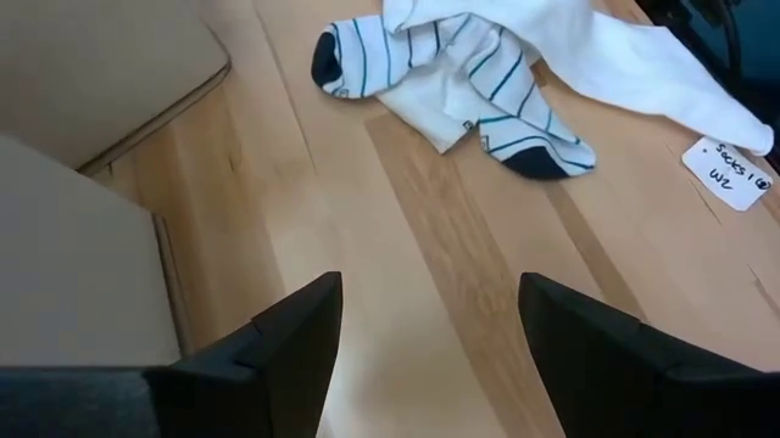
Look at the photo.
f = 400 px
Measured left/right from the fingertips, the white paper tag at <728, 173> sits 20 cm right.
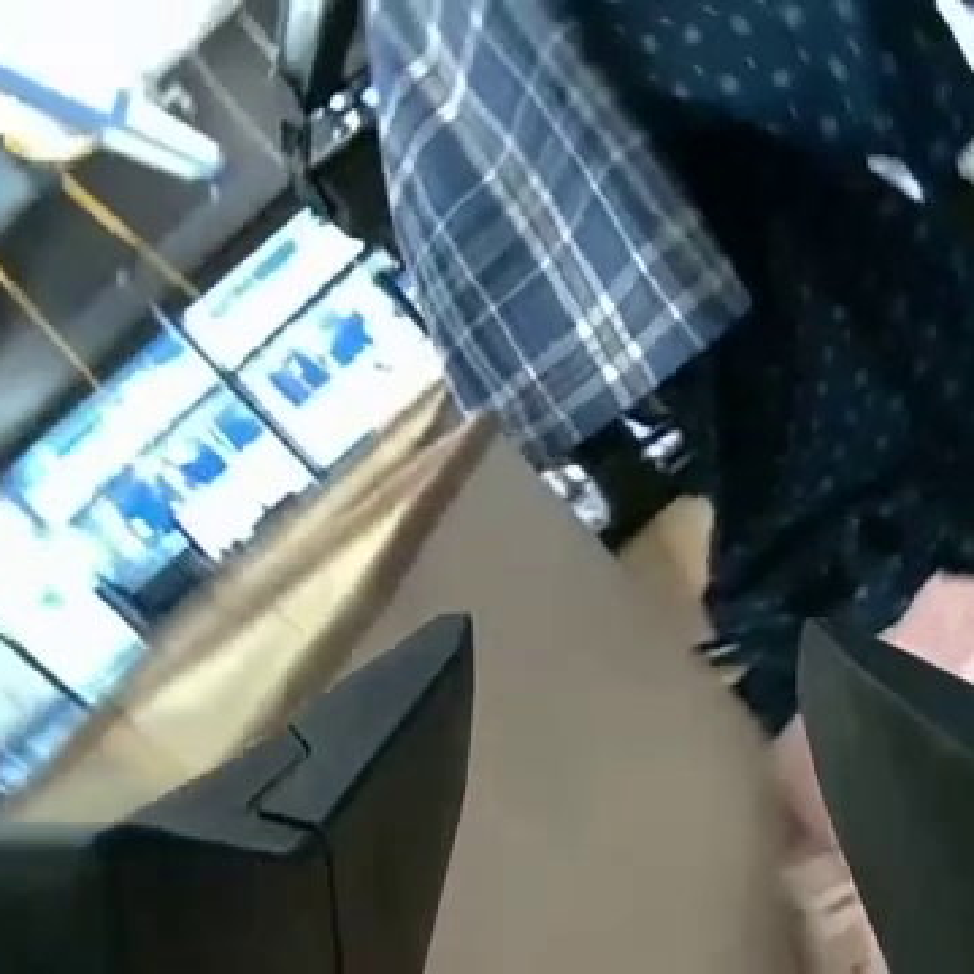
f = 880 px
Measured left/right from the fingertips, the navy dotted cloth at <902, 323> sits 13 cm right.
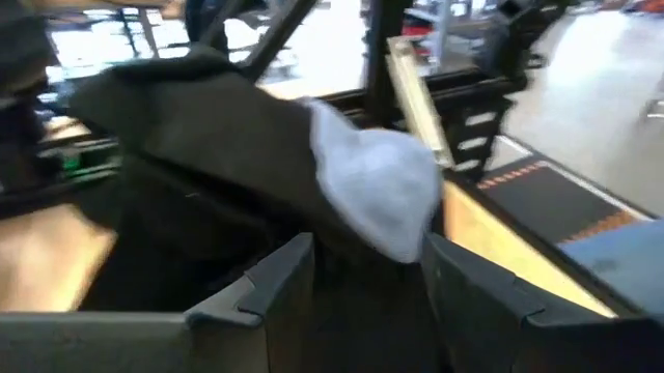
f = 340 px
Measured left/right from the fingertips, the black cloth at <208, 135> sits 6 cm left.
